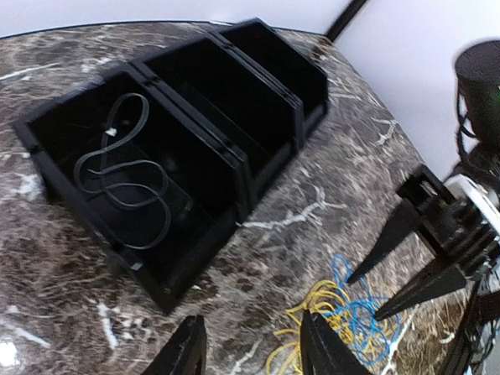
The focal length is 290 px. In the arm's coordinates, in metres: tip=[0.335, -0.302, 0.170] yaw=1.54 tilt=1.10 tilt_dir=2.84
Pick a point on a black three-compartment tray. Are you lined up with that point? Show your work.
Black three-compartment tray: at (162, 154)
Where the gripper would land, going straight down: (168, 338)
Gap right in the picture ≈ -0.030 m
Gap up in the picture ≈ 0.163 m
Picture right, in the arm's axes = (cos(yaw), sin(yaw)) = (cos(1.54), sin(1.54)) = (0.031, 1.000)
Picture up, in the arm's axes = (-sin(yaw), cos(yaw)) = (-1.000, 0.031)
Move = gap right × picture right + gap up × picture up = -0.030 × (0.031, 1.000) + 0.163 × (-1.000, 0.031) = (-0.164, -0.025) m
Goal = tip + move = (0.335, -0.302) + (-0.164, -0.025) = (0.171, -0.327) m
Distance to move = √((-0.164)² + (-0.025)²) = 0.166 m
Lined up (within 0.02 m)? 0.166 ≥ 0.02, so no
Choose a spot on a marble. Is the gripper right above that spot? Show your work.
Marble: at (63, 316)
Where the gripper would land, going straight down: (168, 338)
Gap right in the picture ≈ -0.089 m
Gap up in the picture ≈ 0.002 m
Picture right, in the arm's axes = (cos(yaw), sin(yaw)) = (cos(1.54), sin(1.54)) = (0.031, 1.000)
Picture up, in the arm's axes = (-sin(yaw), cos(yaw)) = (-1.000, 0.031)
Move = gap right × picture right + gap up × picture up = -0.089 × (0.031, 1.000) + 0.002 × (-1.000, 0.031) = (-0.005, -0.089) m
Goal = tip + move = (0.335, -0.302) + (-0.005, -0.089) = (0.330, -0.391) m
Distance to move = √((-0.005)² + (-0.089)²) = 0.089 m
Lined up (within 0.02 m)? 0.089 ≥ 0.02, so no
